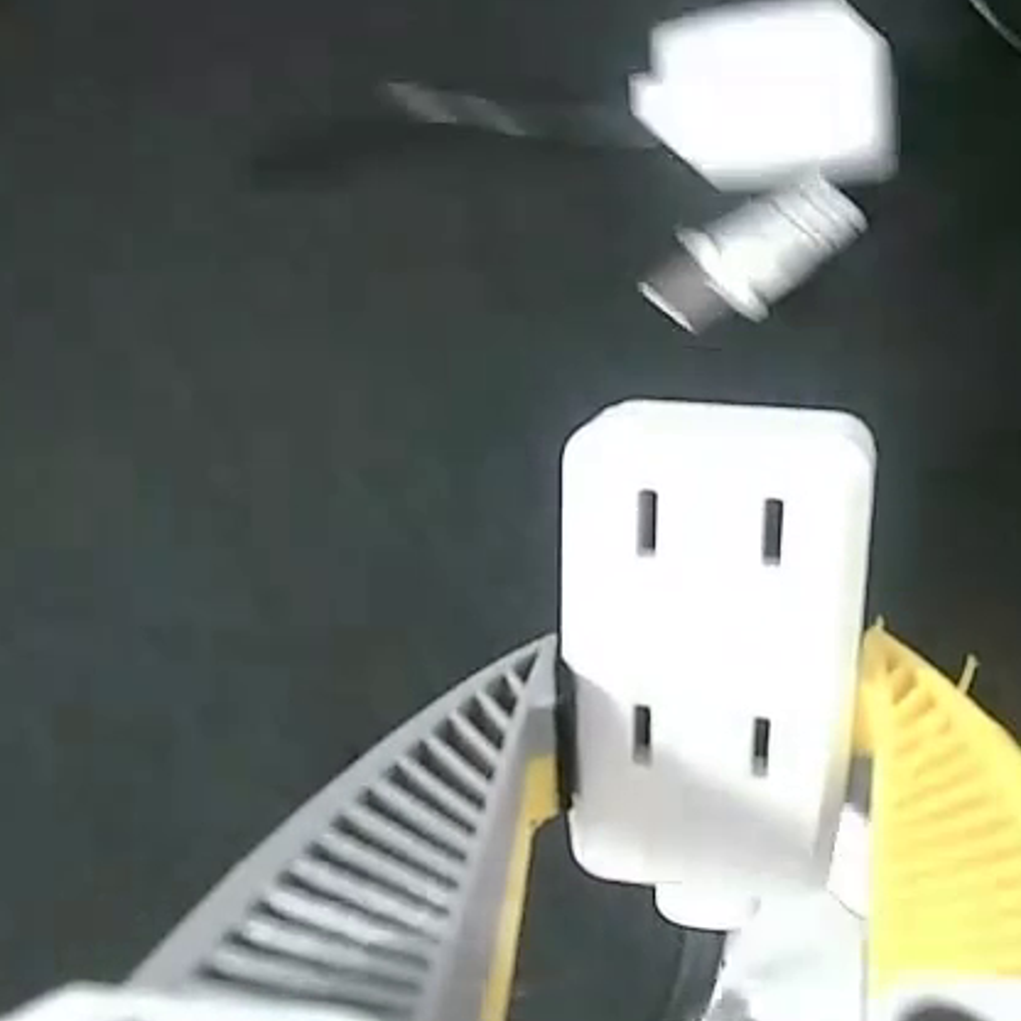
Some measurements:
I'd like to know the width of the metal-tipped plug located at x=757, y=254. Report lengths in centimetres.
2.7 cm

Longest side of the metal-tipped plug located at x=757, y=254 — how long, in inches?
2.1 in

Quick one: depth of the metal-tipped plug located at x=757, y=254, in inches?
11.5 in

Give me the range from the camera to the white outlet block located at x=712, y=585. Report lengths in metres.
0.122 m

